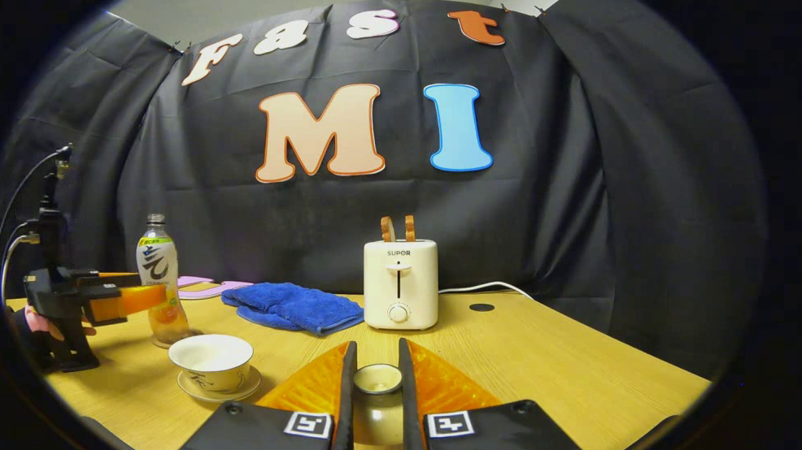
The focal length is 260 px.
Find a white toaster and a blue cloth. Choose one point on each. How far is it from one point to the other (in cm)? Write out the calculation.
White toaster: pixel (400, 262), depth ≈ 43.1 cm
Blue cloth: pixel (288, 307), depth ≈ 47.2 cm
Difference in the image plane ≈ 24.4 cm
Depth difference = 47.2 − 43.1 = 4.1 cm
Straight-line distance = √(difference in the image plane² + depth difference²) = √(24.4² + 4.1²) = 24.7 cm
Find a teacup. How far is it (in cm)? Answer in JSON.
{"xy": [212, 356], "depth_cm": 20.8}
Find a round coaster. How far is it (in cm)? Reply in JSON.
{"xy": [252, 382], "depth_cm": 21.0}
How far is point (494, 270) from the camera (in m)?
0.676
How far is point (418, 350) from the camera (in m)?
0.130
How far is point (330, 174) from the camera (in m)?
0.724
